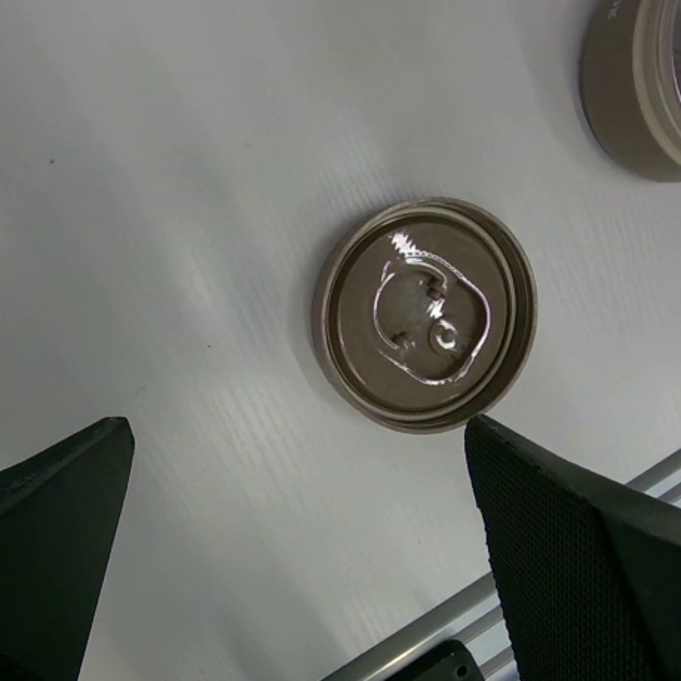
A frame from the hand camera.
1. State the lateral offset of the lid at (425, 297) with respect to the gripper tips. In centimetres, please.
right by 6.6 centimetres
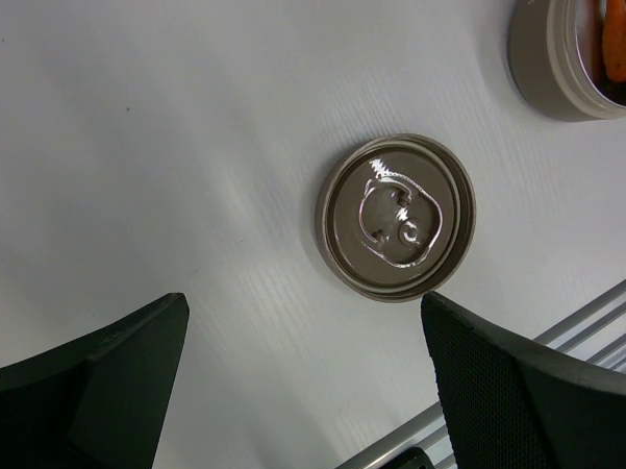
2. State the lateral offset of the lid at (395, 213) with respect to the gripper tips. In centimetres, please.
right by 6.7 centimetres
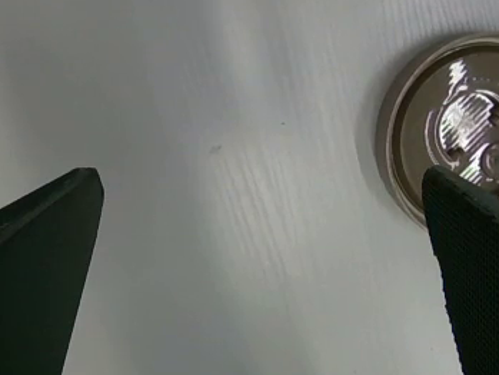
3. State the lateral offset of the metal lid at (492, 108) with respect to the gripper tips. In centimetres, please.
right by 12.7 centimetres
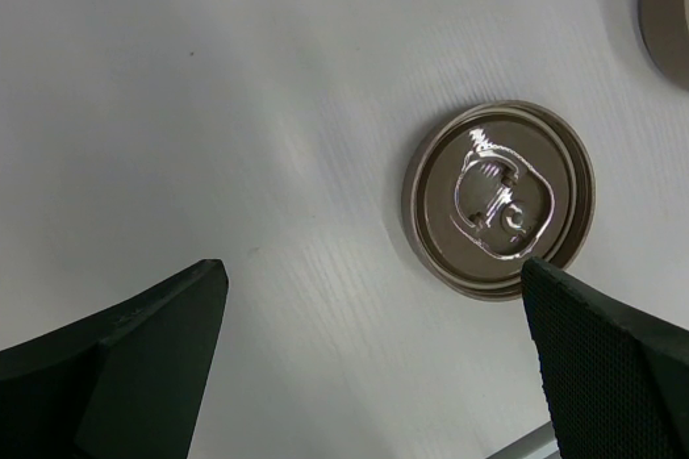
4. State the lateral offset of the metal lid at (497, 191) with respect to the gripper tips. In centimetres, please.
right by 7.5 centimetres
